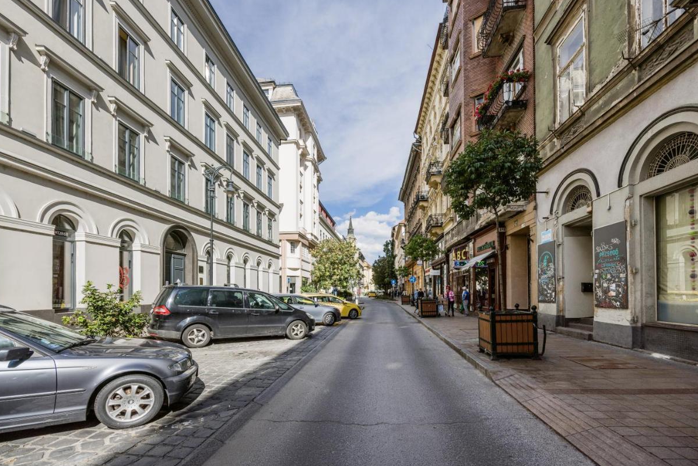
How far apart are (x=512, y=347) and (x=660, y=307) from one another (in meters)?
3.68

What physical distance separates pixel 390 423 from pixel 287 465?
1.50 m

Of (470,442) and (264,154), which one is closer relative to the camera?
(470,442)

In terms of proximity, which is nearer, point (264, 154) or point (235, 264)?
point (235, 264)

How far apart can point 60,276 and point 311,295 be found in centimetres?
1152

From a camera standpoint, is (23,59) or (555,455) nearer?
(555,455)

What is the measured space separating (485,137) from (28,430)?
363 inches

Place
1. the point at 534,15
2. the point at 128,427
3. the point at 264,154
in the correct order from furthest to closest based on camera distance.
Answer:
1. the point at 264,154
2. the point at 534,15
3. the point at 128,427

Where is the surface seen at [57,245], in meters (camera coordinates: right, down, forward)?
(-8.98, 0.38, 13.18)

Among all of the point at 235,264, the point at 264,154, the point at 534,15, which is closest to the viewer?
the point at 534,15

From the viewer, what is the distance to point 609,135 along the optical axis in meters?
10.5

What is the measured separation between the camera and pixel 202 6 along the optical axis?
74.5ft

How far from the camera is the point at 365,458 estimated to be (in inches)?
155

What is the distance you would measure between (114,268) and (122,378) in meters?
12.2

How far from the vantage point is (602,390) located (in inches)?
227

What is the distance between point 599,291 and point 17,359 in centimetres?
1160

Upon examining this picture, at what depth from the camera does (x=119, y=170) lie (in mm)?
16316

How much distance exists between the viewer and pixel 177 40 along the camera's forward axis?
21.3m

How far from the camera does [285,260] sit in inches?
1982

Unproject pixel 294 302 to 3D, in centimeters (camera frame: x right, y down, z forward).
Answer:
(-242, 308, 1867)

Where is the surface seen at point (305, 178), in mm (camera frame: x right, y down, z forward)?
(-5838, -7448, 57441)

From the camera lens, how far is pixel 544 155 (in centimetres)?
1453

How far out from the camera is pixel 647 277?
29.9 feet
